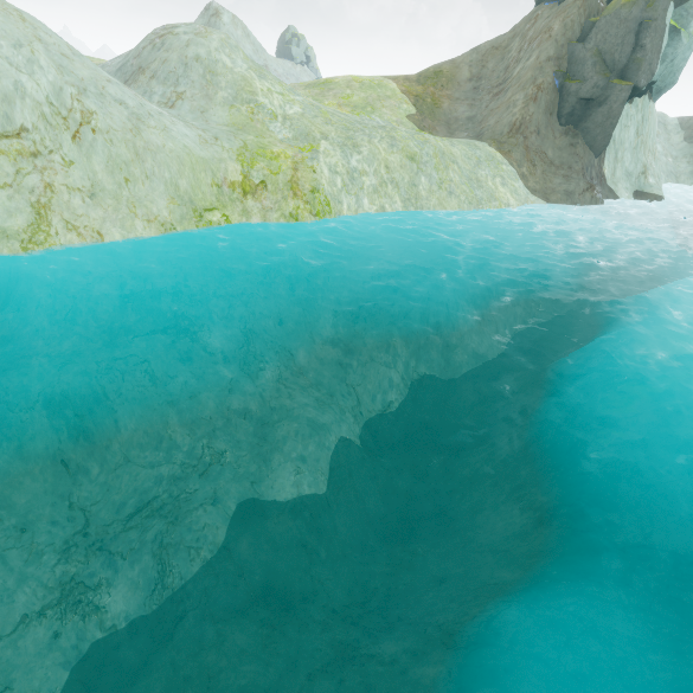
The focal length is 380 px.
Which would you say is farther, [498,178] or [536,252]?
[498,178]

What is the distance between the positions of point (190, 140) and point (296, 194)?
17.7 ft

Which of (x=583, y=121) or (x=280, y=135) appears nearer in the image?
(x=280, y=135)

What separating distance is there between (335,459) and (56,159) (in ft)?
51.9

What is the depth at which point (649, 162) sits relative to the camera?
37.7 m

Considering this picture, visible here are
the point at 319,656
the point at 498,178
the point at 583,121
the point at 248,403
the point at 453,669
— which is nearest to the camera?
the point at 453,669

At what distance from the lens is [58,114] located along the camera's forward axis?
14.4 meters

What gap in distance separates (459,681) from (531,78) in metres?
39.5

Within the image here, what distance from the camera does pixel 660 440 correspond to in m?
10.9

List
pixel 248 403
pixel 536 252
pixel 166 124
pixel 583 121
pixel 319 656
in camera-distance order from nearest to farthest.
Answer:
pixel 319 656 < pixel 248 403 < pixel 166 124 < pixel 536 252 < pixel 583 121

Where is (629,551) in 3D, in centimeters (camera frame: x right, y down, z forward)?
(694, 503, 940)

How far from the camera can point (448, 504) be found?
16.0 m

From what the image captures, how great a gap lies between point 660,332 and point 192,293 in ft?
61.9

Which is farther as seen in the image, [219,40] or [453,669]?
[219,40]

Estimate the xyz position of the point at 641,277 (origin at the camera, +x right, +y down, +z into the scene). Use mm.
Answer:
(24175, -5641, 31254)

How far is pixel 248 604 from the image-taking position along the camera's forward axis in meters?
11.2

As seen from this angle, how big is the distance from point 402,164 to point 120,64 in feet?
59.0

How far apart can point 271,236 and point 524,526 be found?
15868 millimetres

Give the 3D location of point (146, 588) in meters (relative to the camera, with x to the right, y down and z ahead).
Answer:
(-5.78, 6.97, 10.95)

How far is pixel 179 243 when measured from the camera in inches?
635

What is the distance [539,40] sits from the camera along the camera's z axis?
32.0 m

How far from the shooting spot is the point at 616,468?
1111 cm

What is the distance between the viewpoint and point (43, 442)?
11.5 metres
